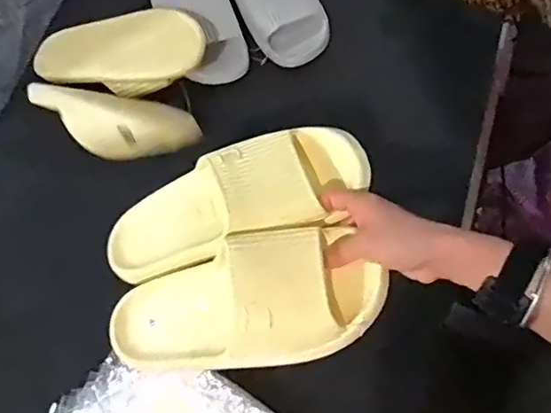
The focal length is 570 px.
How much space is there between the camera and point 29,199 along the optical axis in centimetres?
70.2

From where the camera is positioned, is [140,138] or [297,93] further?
[297,93]

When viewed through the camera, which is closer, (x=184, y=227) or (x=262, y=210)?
(x=262, y=210)

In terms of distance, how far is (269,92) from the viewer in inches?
30.83

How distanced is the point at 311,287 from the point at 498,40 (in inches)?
21.33

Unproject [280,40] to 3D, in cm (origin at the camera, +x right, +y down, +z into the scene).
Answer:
(0.7, -23.0, 78.0)

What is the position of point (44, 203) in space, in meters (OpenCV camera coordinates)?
(-0.291, -0.004, 0.709)

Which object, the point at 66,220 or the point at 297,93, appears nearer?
the point at 66,220

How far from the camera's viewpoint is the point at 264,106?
78.7cm

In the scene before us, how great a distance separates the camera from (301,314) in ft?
1.489

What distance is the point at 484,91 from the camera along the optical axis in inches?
29.80

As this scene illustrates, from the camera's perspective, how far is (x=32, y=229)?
2.274 feet

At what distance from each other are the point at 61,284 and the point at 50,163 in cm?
15.9

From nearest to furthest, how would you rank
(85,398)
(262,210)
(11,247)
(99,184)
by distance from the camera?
1. (262,210)
2. (85,398)
3. (11,247)
4. (99,184)

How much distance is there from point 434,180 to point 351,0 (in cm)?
27.9

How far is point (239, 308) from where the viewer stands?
1.493ft

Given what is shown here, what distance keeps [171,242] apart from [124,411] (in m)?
0.169

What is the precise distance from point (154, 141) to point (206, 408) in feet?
0.918

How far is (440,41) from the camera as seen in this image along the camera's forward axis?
79.7cm

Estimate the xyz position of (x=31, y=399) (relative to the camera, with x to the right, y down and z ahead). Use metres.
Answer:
(-0.269, 0.213, 0.619)

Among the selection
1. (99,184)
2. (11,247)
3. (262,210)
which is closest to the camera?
(262,210)

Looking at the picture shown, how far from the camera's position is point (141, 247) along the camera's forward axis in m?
0.573

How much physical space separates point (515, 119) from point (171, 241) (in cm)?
88.7
